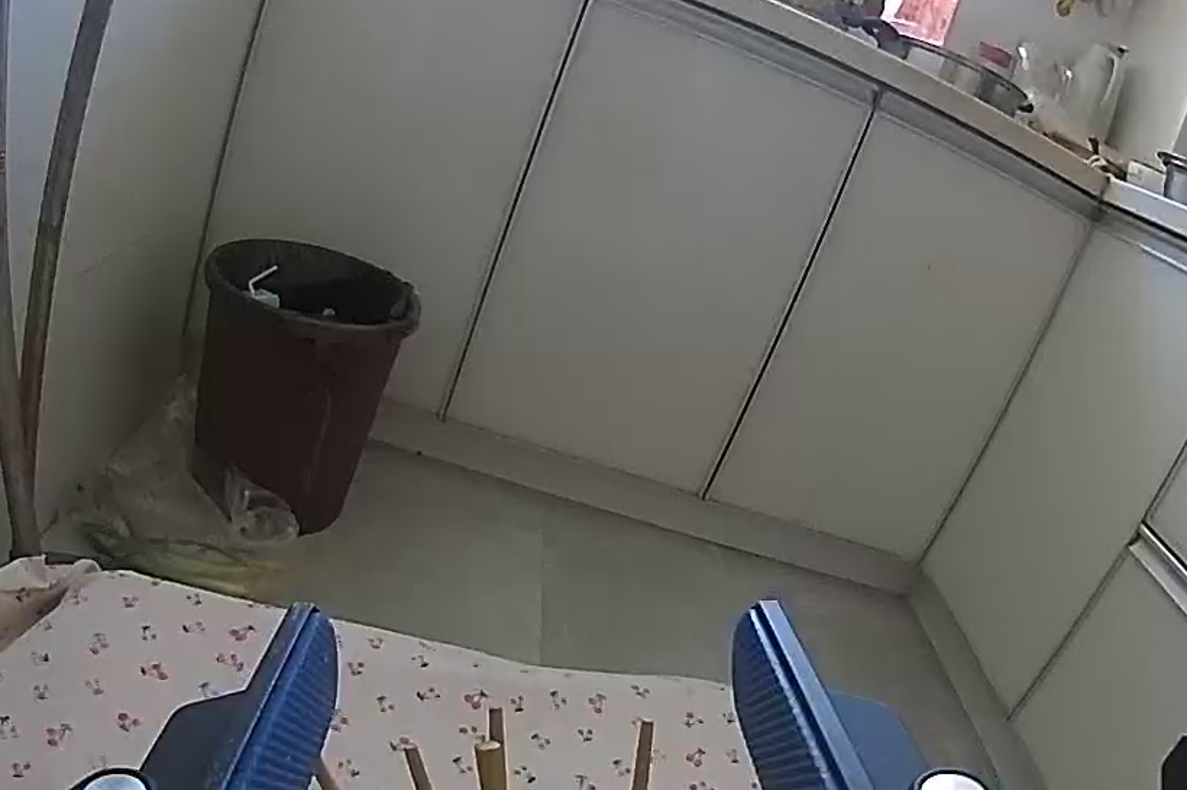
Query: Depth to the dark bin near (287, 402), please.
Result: It's roughly 94.7 centimeters from the lens.
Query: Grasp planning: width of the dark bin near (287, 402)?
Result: Around 21.1 centimeters, I'd say.
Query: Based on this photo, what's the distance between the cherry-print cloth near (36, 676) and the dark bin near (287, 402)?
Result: That's roughly 54.2 centimeters.
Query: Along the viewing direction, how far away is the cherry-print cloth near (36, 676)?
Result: About 42.7 centimeters from the camera.
